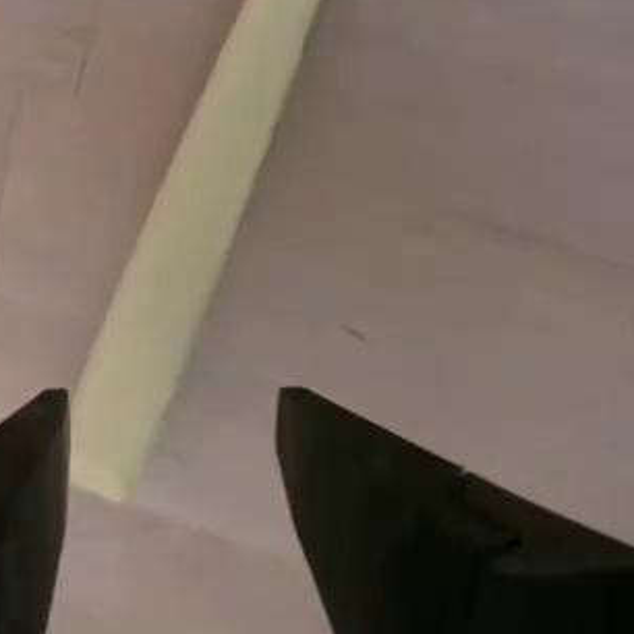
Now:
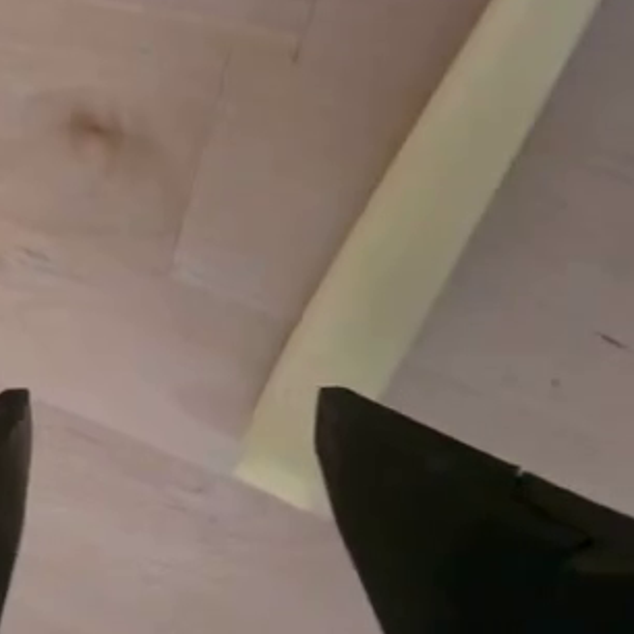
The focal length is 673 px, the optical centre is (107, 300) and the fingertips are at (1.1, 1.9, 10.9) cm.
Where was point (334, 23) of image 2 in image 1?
[106, 58]
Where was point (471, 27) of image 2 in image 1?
[213, 65]
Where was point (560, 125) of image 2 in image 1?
[292, 151]
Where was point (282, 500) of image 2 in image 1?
[92, 492]
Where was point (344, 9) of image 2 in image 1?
[113, 45]
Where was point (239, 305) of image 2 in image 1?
[48, 312]
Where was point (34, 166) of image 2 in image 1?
out of view
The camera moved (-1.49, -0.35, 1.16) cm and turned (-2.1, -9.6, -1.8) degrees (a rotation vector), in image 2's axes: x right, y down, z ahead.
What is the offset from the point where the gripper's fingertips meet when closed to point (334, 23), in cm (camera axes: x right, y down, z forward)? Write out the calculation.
Same point in image 1: (106, 58)
Lens distortion: small
With the camera's turn undone = (106, 58) rotated by (2.1, 9.6, 1.8) degrees = (229, 28)
Shift in x = 229 - 334 = -105 px
Pixels from centre = 229 - 107 = 122 px
Depth = (focal length × move right - pixels from centre × move ahead) / shift = (673 × (-1.49) - 122 × 1.16) / (-105) = (-1002.77 - 141.52) / (-105) = -1144.29 / (-105) = 10.9 cm
Right of the camera = (x - centre x) × depth / focal length = (334 - 107) × 10.9 / 673 = 3.7 cm
Down from the camera = (y - centre y) × depth / focal length = (23 - 300) × 10.9 / 673 = -4.5 cm
Offset = (right, down, depth) - fingertips = (3.7, -4.5, 10.9) - (1.1, 1.9, 10.9) = (2.6, -6.4, 0.0) cm
Between the fingers? no
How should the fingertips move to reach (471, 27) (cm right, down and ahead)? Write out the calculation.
Same point in image 1: (213, 65)
Lens distortion: small
With the camera's turn undone = (213, 65) rotated by (2.1, 9.6, 1.8) degrees = (344, 32)
Shift in x = 344 - 471 = -127 px
Pixels from centre = 344 - 107 = 237 px
Depth = (focal length × move right - pixels from centre × move ahead) / shift = (673 × (-1.49) - 237 × 1.16) / (-127) = (-1002.77 - 274.92) / (-127) = -1277.69 / (-127) = 10.1 cm
Right of the camera = (x - centre x) × depth / focal length = (471 - 107) × 10.1 / 673 = 5.5 cm
Down from the camera = (y - centre y) × depth / focal length = (27 - 300) × 10.1 / 673 = -4.1 cm
Offset = (right, down, depth) - fingertips = (5.5, -4.1, 10.1) - (1.1, 1.9, 10.9) = (4.4, -6.0, -0.8) cm
Between the fingers? no
